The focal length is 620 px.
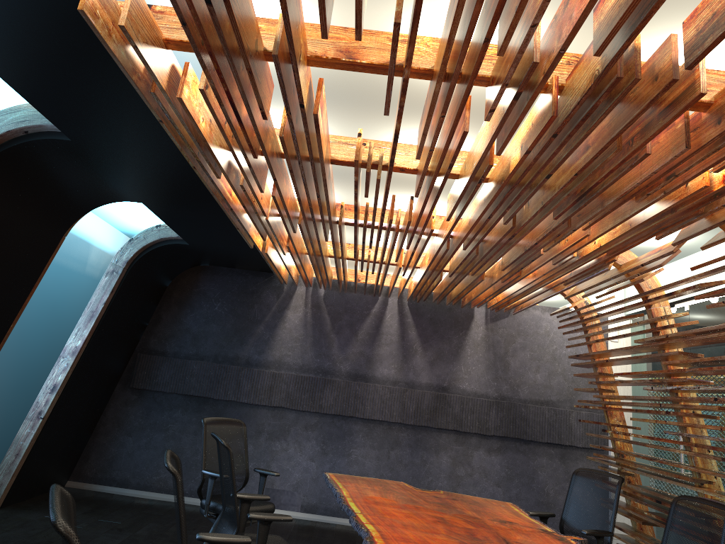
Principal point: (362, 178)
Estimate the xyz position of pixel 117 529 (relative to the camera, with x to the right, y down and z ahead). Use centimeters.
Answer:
(-249, 357, 633)

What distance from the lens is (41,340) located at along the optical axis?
312 inches

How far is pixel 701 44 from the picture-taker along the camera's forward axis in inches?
86.9

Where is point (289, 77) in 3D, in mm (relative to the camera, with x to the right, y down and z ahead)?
(-352, -491, 3010)

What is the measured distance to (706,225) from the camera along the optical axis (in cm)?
406

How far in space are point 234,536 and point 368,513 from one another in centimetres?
140

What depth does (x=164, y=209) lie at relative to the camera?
5.94 metres

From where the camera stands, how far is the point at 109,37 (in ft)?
8.90

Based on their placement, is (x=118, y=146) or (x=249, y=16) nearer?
(x=249, y=16)

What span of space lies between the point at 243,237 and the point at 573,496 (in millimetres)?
3867

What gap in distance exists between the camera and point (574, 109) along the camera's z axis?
2.74 metres

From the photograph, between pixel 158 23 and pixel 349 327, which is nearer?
pixel 158 23

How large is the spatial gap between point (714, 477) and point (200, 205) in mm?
4945

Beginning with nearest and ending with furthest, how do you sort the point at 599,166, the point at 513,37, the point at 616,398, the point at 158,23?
the point at 513,37 < the point at 158,23 < the point at 599,166 < the point at 616,398

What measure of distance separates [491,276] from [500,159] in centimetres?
328

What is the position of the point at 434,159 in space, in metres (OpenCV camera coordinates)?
(0.45, -0.12, 3.85)

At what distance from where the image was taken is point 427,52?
2944mm

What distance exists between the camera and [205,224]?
20.8 ft

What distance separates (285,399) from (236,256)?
82.9 inches

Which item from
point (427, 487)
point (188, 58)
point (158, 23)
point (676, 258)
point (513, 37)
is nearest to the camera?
point (513, 37)

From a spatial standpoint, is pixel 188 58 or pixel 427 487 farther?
pixel 427 487

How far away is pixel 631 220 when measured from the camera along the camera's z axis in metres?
4.32

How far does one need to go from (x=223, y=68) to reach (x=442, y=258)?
3622mm
